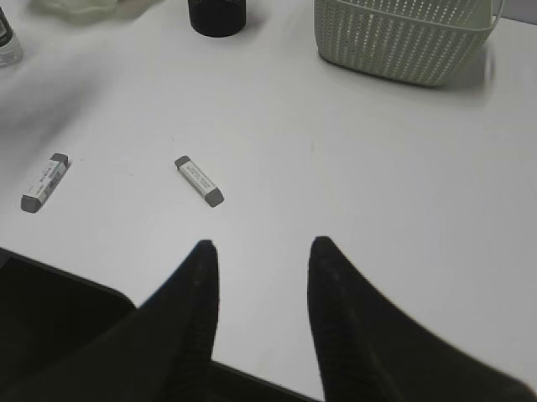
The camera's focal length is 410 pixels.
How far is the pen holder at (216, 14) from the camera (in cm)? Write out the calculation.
Physical span ≈ 7.1 cm
Edge pixels: (190, 18), (245, 18)
Span in pixels = 245 - 190 = 55 px
Depth = focal length · physical span / span in pixels = 410 · 7.1 / 55 = 52.9 cm
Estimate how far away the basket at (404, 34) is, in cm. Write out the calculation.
Physical span ≈ 17.9 cm
Edge pixels: (316, 43), (482, 43)
Span in pixels = 482 - 316 = 166 px
Depth = focal length · physical span / span in pixels = 410 · 17.9 / 166 = 44.2 cm
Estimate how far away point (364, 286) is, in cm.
9.1
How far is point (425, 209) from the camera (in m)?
0.388
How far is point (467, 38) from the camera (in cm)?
42.3
